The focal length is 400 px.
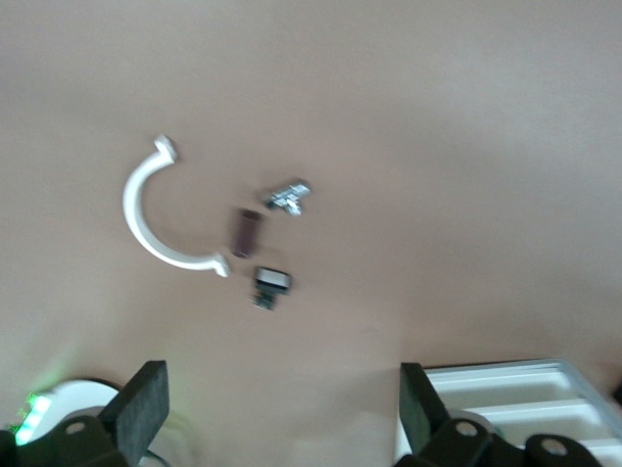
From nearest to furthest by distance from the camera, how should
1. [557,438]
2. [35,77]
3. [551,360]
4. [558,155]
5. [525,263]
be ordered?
[557,438] → [35,77] → [558,155] → [525,263] → [551,360]

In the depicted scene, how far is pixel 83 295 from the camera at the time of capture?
0.59 meters

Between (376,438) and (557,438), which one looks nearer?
(557,438)

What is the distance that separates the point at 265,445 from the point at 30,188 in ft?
1.92

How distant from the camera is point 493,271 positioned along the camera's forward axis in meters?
0.60

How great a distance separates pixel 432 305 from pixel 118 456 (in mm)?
582

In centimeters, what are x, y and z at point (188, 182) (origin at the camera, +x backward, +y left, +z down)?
(-51.7, 16.1, -6.7)

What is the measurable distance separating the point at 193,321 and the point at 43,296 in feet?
0.73

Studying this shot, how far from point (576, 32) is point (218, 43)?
1.357 feet

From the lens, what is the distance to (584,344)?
66.8 cm

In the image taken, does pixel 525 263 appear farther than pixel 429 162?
Yes

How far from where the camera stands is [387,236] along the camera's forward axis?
56.3 centimetres

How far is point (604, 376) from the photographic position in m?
0.70

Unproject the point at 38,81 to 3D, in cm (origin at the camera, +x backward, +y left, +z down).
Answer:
(-45.7, 31.9, -17.8)

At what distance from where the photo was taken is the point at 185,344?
0.63 m

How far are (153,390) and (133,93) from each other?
427mm

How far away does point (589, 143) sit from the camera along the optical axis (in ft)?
1.69

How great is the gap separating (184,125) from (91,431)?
43.4 centimetres

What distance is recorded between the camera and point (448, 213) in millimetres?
551

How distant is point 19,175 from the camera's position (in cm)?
50.4

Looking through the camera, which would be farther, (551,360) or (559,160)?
(551,360)

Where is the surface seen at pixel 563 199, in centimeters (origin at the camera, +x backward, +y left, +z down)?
(-54.9, -35.1, -4.7)

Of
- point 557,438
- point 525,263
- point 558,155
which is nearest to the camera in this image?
point 557,438
